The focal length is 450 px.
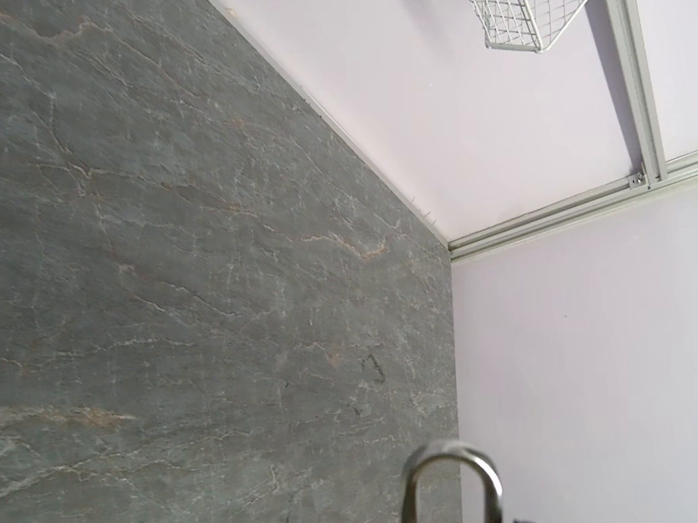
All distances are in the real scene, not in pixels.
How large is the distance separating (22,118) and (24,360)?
5.99 inches

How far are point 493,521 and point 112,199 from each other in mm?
377

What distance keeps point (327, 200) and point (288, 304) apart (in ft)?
0.527

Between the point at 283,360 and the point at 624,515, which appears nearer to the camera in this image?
the point at 283,360

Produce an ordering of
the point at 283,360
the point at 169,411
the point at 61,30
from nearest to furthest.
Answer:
1. the point at 169,411
2. the point at 61,30
3. the point at 283,360

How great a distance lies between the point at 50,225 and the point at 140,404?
12.6cm

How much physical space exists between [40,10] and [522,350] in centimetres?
69.9

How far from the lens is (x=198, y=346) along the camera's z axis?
0.404 meters

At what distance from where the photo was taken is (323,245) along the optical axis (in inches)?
22.51

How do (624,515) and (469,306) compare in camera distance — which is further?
(469,306)

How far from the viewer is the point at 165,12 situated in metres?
0.488

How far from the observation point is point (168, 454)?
0.359m

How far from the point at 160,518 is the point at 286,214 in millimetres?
299

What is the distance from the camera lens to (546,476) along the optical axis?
0.639 metres

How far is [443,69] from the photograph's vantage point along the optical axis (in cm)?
61.8

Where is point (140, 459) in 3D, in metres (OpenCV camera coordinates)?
(-0.140, 0.129, 0.343)

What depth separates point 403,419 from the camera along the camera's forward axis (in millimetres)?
597

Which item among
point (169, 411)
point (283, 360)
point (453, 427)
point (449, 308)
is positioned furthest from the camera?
point (449, 308)

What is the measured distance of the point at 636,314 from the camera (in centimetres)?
65.2

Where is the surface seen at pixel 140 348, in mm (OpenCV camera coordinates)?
(-147, 61, 368)

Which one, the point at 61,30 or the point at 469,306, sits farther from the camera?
the point at 469,306

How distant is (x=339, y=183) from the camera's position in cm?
63.6

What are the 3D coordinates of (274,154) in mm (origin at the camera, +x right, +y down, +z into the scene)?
(-77, -111, 551)
